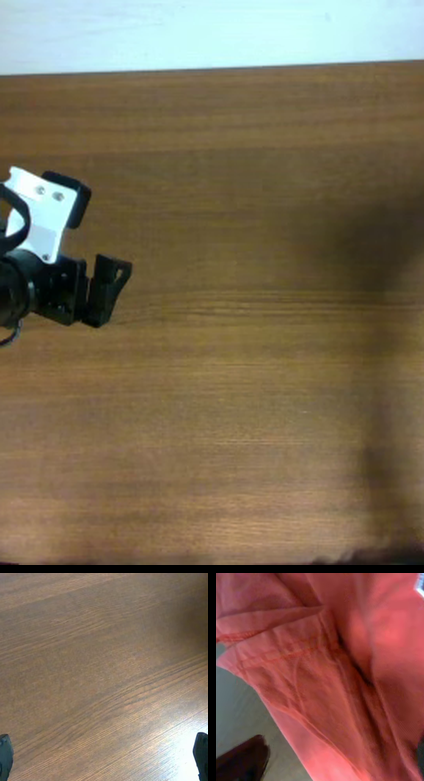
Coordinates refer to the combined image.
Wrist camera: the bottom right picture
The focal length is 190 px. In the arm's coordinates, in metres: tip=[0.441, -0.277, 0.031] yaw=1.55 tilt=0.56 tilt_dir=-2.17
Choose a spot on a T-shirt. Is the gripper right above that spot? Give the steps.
T-shirt: at (349, 671)
Going straight down, the gripper lands at: (360, 728)
Error right in the image: about -0.010 m
Error up in the image: about 0.035 m
Image right, in the arm's axes = (cos(yaw), sin(yaw)) = (cos(1.55), sin(1.55)) = (0.021, 1.000)
Image up, in the arm's axes = (-sin(yaw), cos(yaw)) = (-1.000, 0.021)
Move = error right * image right + error up * image up = -0.010 * (0.021, 1.000) + 0.035 * (-1.000, 0.021) = (-0.035, -0.009) m
Target = tip + move = (0.441, -0.277) + (-0.035, -0.009) = (0.406, -0.286) m
Length of the move = sqrt((-0.035)^2 + (-0.009)^2) = 0.036 m
Lined up (within 0.02 m)? 0.036 >= 0.02, so no
